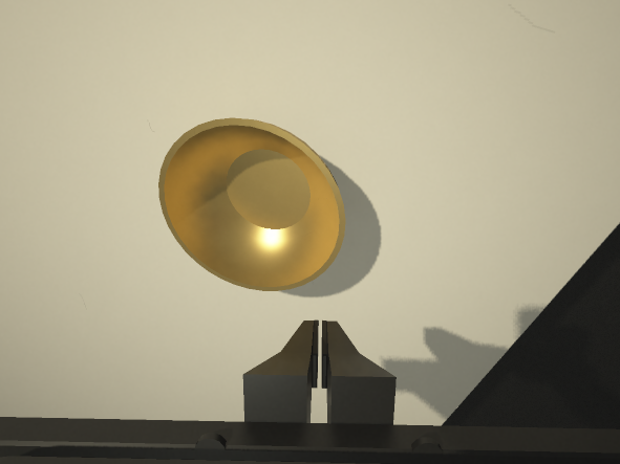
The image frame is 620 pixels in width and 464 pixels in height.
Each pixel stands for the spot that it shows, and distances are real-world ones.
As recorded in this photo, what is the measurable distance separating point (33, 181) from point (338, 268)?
209 mm

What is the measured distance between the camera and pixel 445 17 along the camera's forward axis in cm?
14.1

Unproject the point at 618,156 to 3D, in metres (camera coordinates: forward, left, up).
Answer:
(0.154, -0.140, 0.034)

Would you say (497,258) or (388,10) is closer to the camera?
(388,10)

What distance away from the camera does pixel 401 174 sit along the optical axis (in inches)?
7.05

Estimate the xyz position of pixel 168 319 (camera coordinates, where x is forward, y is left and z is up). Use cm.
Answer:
(28.1, 11.3, -7.0)

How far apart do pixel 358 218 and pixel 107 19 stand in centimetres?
16.0

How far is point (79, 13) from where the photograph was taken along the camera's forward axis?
0.171 meters

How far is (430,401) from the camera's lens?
10.53 inches

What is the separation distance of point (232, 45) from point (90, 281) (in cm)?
21.5

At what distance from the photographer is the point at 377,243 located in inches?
8.02

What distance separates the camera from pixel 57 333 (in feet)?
1.062

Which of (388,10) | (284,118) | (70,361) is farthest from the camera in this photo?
(70,361)

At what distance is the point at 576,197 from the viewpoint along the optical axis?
167 mm

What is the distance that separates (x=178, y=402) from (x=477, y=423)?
1472 mm

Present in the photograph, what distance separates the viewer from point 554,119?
0.152 metres

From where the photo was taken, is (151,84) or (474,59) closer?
(474,59)
